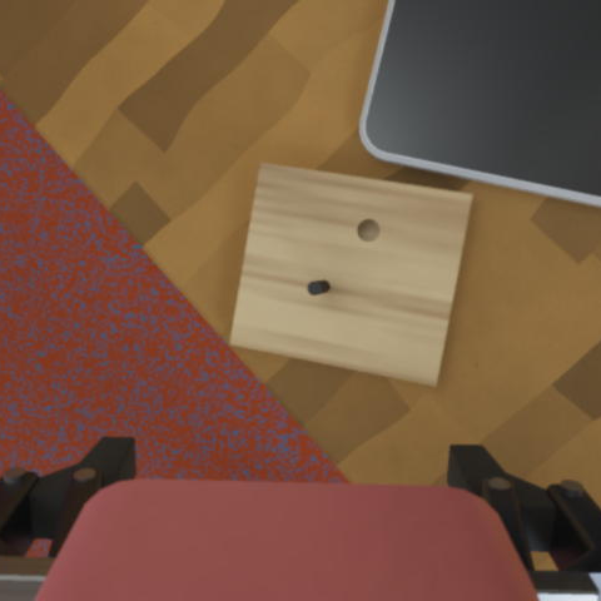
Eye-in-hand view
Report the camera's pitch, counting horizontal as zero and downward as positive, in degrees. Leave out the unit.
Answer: 80
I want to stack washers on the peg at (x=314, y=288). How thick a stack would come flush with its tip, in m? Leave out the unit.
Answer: 0.02
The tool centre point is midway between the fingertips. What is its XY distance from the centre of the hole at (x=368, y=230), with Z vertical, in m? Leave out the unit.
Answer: 0.06
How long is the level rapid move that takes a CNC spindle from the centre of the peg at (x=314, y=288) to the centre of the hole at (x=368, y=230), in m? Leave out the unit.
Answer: 0.02
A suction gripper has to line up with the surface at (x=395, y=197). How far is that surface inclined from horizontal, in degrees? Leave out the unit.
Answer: 0
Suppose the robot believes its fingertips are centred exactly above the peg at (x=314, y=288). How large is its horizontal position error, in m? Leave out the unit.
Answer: 0.04
